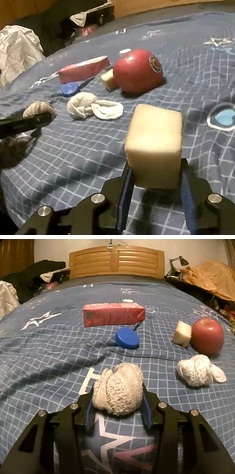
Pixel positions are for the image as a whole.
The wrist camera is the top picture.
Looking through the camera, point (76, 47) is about 107.5 centimetres away.
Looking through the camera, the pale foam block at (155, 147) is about 9.8 centimetres away.
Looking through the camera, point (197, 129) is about 15.5 centimetres away.
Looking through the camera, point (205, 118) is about 15.7 centimetres away.
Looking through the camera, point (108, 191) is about 8.7 centimetres away.
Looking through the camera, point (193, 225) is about 5.9 centimetres away.
